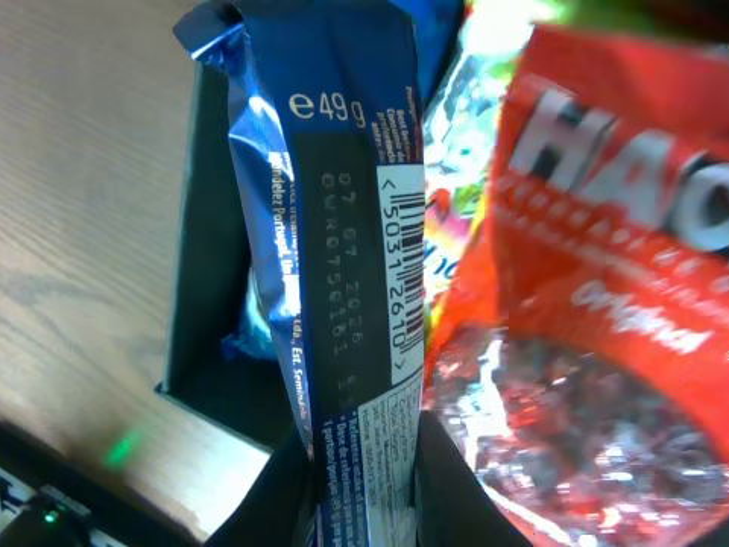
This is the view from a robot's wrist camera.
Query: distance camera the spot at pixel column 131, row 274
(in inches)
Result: 11.3 inches.
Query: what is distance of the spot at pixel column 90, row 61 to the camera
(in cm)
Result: 23.5 centimeters.
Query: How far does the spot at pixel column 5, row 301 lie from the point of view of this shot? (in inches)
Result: 13.6 inches.
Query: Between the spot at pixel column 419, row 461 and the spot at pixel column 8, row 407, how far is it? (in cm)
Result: 46.2 centimeters.
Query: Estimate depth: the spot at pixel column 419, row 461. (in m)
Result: 0.079 meters.
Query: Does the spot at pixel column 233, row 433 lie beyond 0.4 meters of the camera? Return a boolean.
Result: False
